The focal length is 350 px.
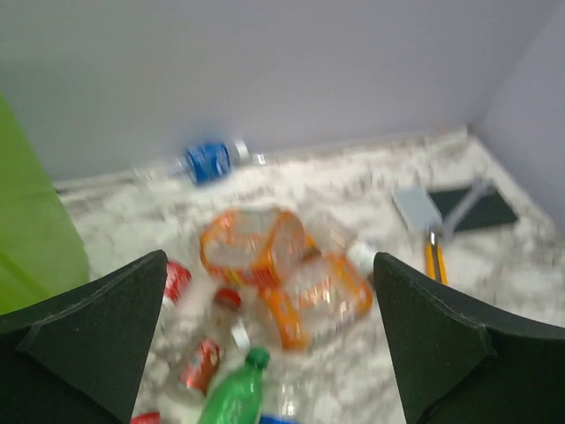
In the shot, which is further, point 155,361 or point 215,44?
point 215,44

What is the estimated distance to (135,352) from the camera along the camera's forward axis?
11.8 cm

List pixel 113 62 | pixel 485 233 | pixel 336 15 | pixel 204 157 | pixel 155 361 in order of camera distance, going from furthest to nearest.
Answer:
pixel 485 233 → pixel 204 157 → pixel 336 15 → pixel 113 62 → pixel 155 361

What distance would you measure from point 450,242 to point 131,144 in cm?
59.9

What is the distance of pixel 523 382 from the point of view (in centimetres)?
5.8

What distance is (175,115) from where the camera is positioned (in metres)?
0.586

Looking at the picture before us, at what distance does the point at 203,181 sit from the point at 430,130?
54.8cm

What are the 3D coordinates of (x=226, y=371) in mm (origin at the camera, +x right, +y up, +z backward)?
(-75, -198, -439)

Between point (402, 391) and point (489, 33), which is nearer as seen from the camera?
point (402, 391)

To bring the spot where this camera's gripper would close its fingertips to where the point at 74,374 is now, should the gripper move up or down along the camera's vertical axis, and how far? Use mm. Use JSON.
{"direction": "down", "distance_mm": 20}

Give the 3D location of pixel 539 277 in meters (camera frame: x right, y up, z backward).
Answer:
(0.451, -0.109, -0.607)

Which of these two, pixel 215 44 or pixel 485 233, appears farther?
pixel 485 233

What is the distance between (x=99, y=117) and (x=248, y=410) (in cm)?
48.1

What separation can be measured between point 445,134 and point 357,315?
56.5 cm

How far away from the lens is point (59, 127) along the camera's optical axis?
0.540m

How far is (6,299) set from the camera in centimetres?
24.4

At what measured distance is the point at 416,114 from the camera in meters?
0.764

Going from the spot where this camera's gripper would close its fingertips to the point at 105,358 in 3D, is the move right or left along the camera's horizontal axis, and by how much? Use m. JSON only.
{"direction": "left", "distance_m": 0.045}

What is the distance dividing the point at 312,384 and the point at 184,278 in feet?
0.747

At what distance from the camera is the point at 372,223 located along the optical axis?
0.639 m

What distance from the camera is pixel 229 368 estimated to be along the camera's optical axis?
0.444 metres

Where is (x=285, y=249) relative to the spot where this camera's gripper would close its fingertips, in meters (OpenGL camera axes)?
(0.007, -0.026, -0.319)

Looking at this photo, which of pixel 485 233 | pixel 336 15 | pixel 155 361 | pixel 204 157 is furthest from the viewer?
pixel 485 233

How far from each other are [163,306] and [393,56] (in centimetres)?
56.7

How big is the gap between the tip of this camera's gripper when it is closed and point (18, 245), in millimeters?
250

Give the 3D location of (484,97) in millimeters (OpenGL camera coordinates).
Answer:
(456, 272, -786)

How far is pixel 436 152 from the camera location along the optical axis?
782 mm
